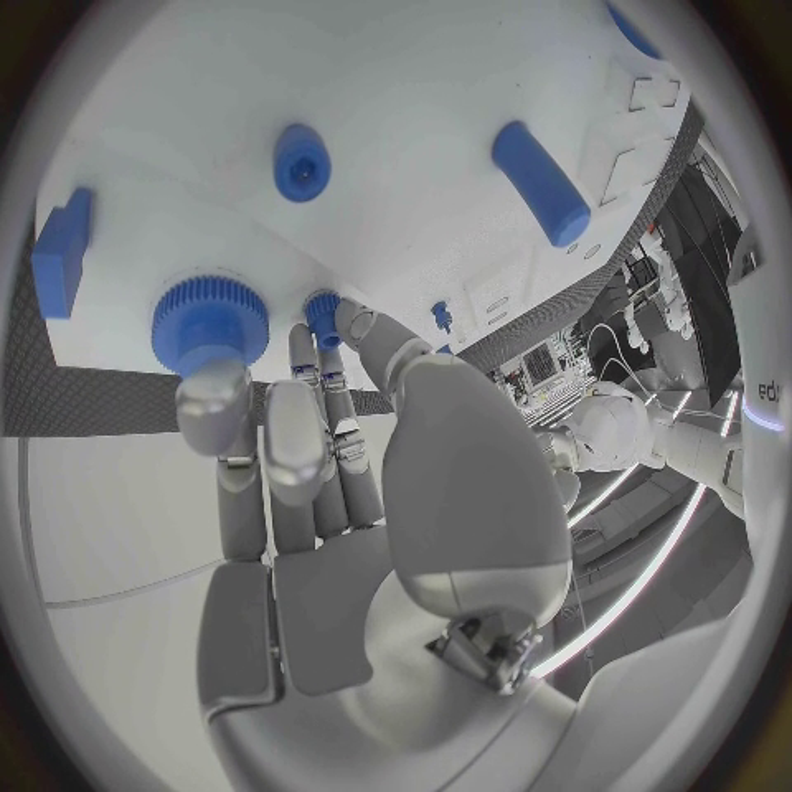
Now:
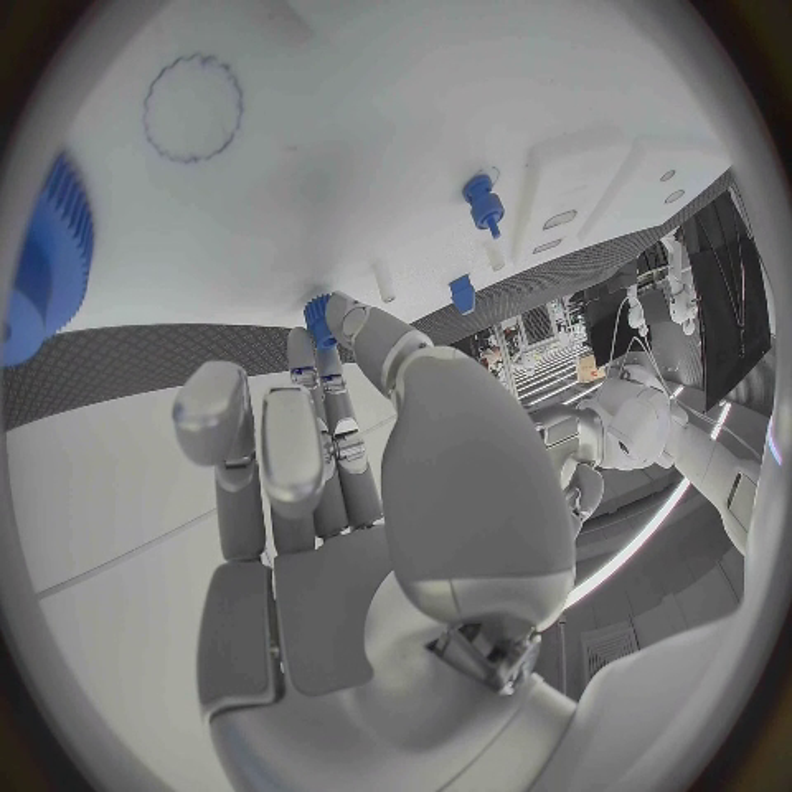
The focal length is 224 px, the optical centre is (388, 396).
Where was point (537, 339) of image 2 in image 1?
[541, 378]
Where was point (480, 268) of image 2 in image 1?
[455, 339]
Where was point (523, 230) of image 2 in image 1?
[476, 313]
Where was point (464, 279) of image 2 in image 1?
[445, 348]
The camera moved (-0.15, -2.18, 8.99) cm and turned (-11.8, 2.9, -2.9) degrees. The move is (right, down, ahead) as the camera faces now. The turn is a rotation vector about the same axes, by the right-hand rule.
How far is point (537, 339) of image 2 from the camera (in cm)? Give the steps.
In image 1: (541, 378)
Lens distortion: too large to triangulate
Depth ≈ 252.2 cm
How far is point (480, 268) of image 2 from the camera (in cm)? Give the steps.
In image 1: (455, 339)
Lens distortion: too large to triangulate
Depth ≈ 16.3 cm
